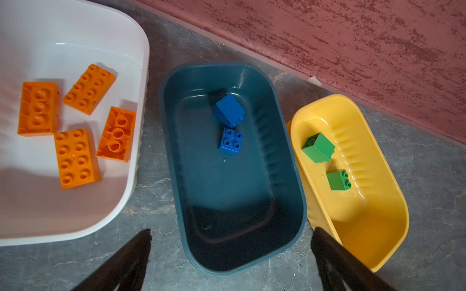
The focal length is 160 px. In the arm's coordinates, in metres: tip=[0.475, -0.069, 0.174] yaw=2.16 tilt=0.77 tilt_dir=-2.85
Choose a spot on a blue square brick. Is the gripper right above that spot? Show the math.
Blue square brick: at (230, 142)
Where the gripper would land: (199, 211)
Offset right in the image ~ 0.041 m
Offset up in the image ~ 0.093 m
Image right, in the arm's axes = (cos(yaw), sin(yaw)) = (cos(2.16), sin(2.16)) = (-0.556, 0.831)
Image up, in the arm's axes = (-sin(yaw), cos(yaw)) = (-0.831, -0.556)
Move = offset right * image right + offset up * image up = 0.041 * (-0.556, 0.831) + 0.093 * (-0.831, -0.556) = (-0.100, -0.018) m
Target = tip + move = (0.475, -0.069) + (-0.100, -0.018) = (0.375, -0.087) m
Length of the move = sqrt((-0.100)**2 + (-0.018)**2) = 0.102 m
Lined up (within 0.02 m)? 0.102 >= 0.02, so no
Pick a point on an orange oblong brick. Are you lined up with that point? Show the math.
Orange oblong brick: at (86, 93)
Where the gripper would land: (199, 211)
Offset right in the image ~ -0.157 m
Offset up in the image ~ 0.143 m
Image right, in the arm's axes = (cos(yaw), sin(yaw)) = (cos(2.16), sin(2.16)) = (-0.556, 0.831)
Image up, in the arm's axes = (-sin(yaw), cos(yaw)) = (-0.831, -0.556)
Move = offset right * image right + offset up * image up = -0.157 * (-0.556, 0.831) + 0.143 * (-0.831, -0.556) = (-0.032, -0.210) m
Target = tip + move = (0.475, -0.069) + (-0.032, -0.210) = (0.443, -0.279) m
Length of the move = sqrt((-0.032)**2 + (-0.210)**2) = 0.212 m
Lined up (within 0.02 m)? 0.212 >= 0.02, so no
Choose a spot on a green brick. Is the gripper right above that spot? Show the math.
Green brick: at (319, 149)
Where the gripper would land: (199, 211)
Offset right in the image ~ 0.199 m
Offset up in the image ~ 0.091 m
Image right, in the arm's axes = (cos(yaw), sin(yaw)) = (cos(2.16), sin(2.16)) = (-0.556, 0.831)
Image up, in the arm's axes = (-sin(yaw), cos(yaw)) = (-0.831, -0.556)
Move = offset right * image right + offset up * image up = 0.199 * (-0.556, 0.831) + 0.091 * (-0.831, -0.556) = (-0.186, 0.115) m
Target = tip + move = (0.475, -0.069) + (-0.186, 0.115) = (0.289, 0.046) m
Length of the move = sqrt((-0.186)**2 + 0.115**2) = 0.219 m
Lined up (within 0.02 m)? 0.219 >= 0.02, so no
